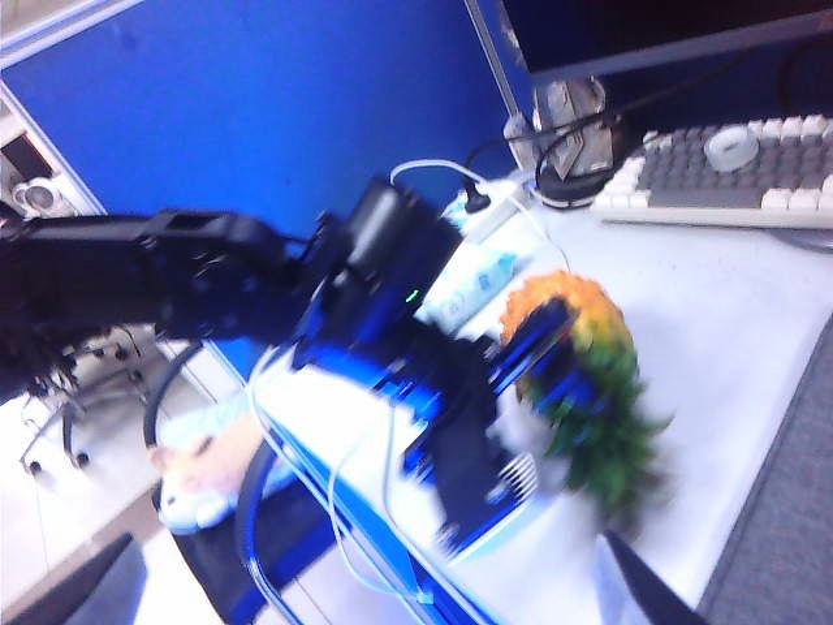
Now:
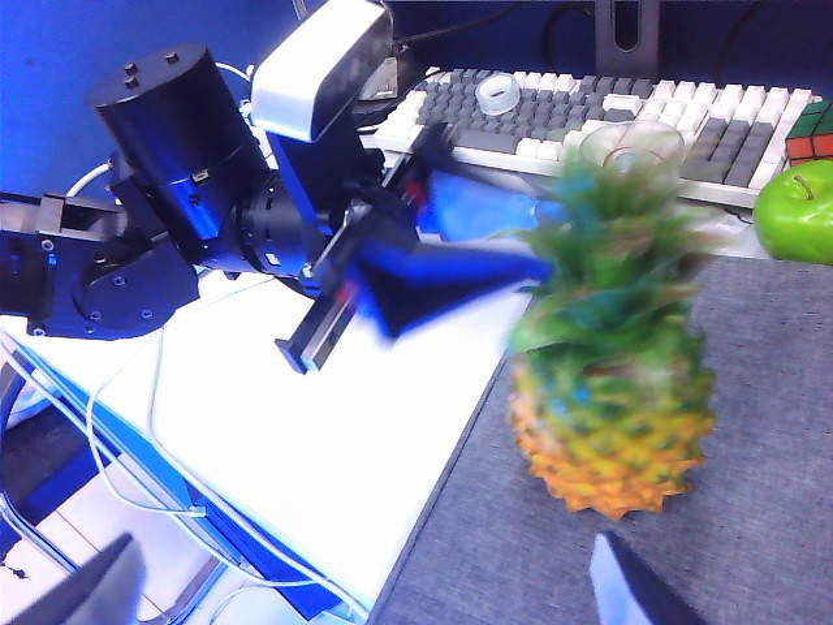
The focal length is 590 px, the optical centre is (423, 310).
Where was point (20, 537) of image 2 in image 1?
[268, 603]
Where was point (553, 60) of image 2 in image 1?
[792, 103]
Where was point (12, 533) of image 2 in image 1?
[262, 599]
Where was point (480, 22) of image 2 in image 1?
[703, 79]
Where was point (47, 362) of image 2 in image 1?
[295, 437]
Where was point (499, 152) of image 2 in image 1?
[738, 209]
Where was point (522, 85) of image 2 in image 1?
[760, 134]
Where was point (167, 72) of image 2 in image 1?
moved
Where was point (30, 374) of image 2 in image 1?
[281, 448]
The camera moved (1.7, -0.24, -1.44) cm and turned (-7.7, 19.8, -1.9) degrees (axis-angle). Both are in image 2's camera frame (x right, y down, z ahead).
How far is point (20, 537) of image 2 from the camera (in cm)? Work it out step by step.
Same point in image 1: (268, 603)
Lens distortion: small
Without the rotation = (268, 603) rotated by (7.7, -19.8, 1.9) degrees = (25, 540)
Shift in x = 25 - 20 = 5 px, too small to triangulate
Depth ≈ 87.1 cm
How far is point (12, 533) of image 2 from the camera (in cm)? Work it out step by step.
Same point in image 1: (262, 599)
Lens distortion: small
Without the rotation = (262, 599) rotated by (7.7, -19.8, 1.9) degrees = (17, 536)
Shift in x = 17 - 12 = 5 px, too small to triangulate
Depth ≈ 85.8 cm
